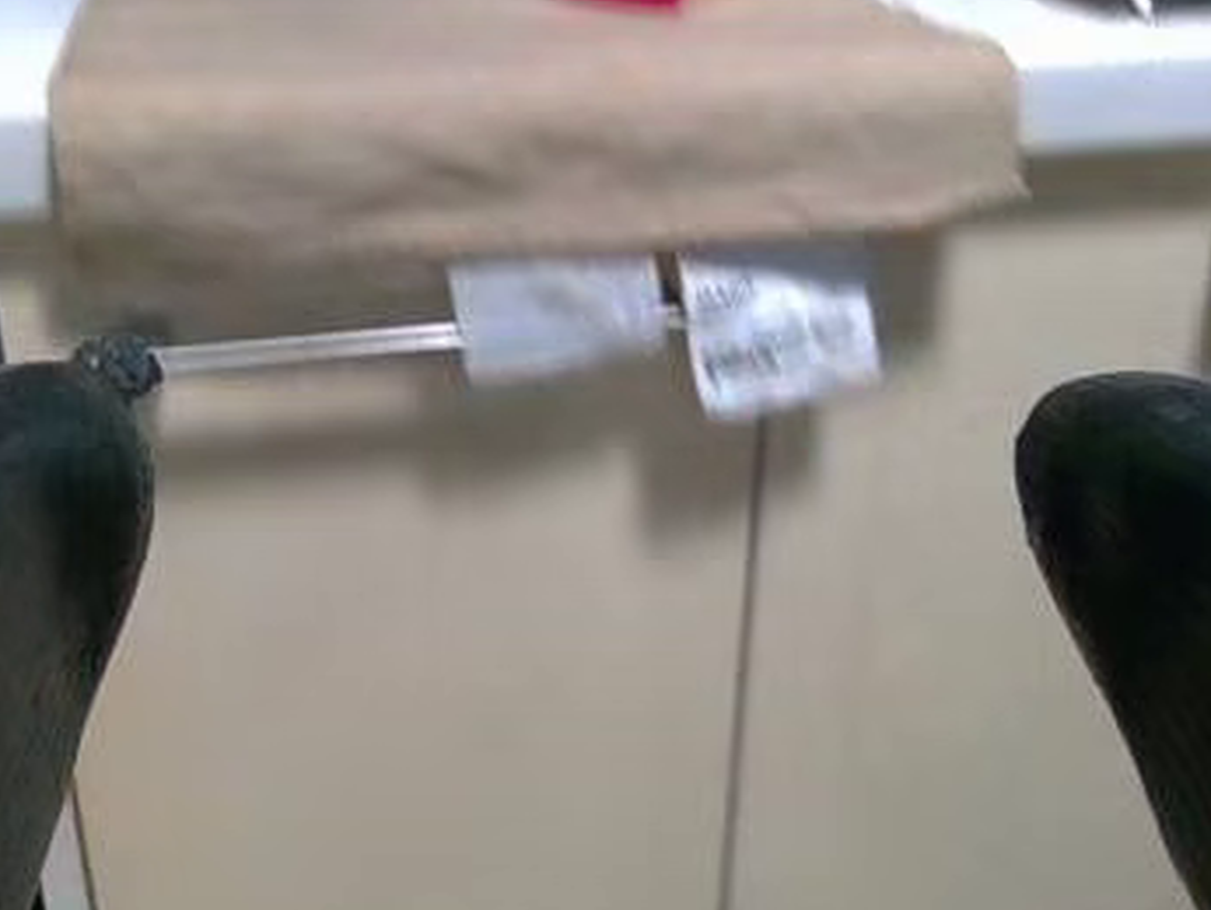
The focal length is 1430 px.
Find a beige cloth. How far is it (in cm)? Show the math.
Pixel: (281, 89)
Edge pixels: (54, 87), (1013, 87)
Size in the image = 1013 - 54 = 959 px
True size ≈ 32.7 cm
Depth = focal length × true size / size in the image = 1430 × 32.7 / 959 = 48.8 cm
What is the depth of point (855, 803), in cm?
66.9
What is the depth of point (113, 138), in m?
0.452
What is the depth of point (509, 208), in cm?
48.1
